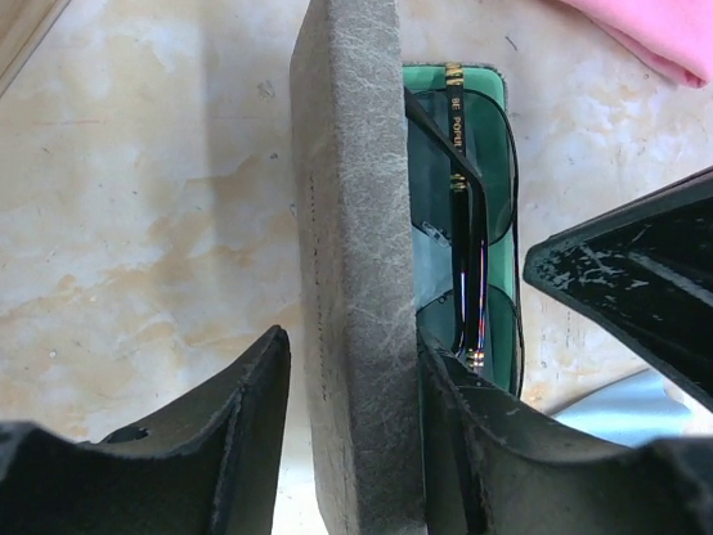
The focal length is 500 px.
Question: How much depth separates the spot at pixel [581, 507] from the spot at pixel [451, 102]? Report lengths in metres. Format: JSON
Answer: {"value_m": 0.130}

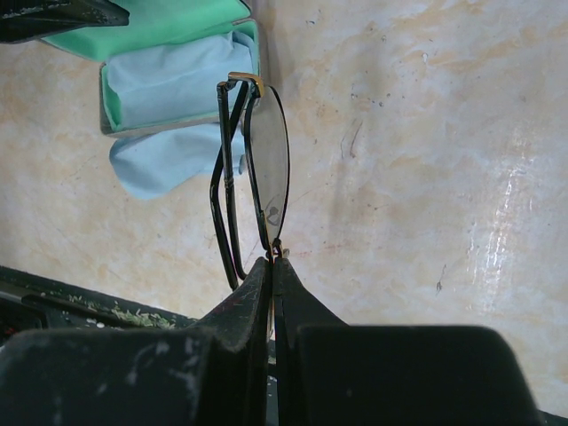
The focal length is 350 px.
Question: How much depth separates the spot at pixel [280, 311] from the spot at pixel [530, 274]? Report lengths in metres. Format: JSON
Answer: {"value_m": 0.148}

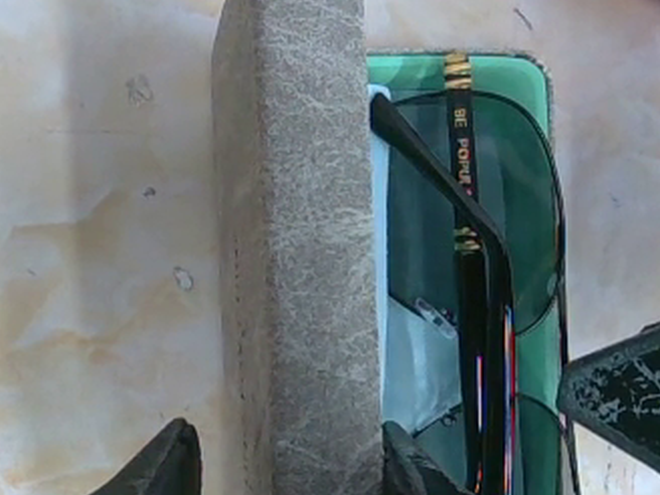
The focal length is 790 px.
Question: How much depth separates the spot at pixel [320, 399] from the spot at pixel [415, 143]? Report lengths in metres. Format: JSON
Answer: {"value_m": 0.072}

